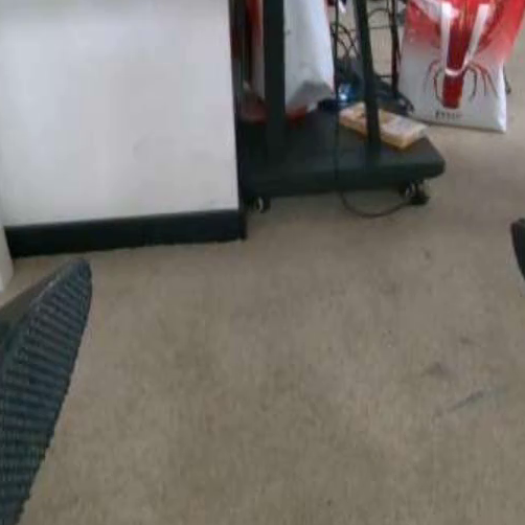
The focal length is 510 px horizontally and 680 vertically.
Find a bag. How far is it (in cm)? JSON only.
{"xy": [465, 9], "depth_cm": 126.6}
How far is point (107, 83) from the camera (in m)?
0.860
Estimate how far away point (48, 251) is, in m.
0.951
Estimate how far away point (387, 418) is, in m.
0.644
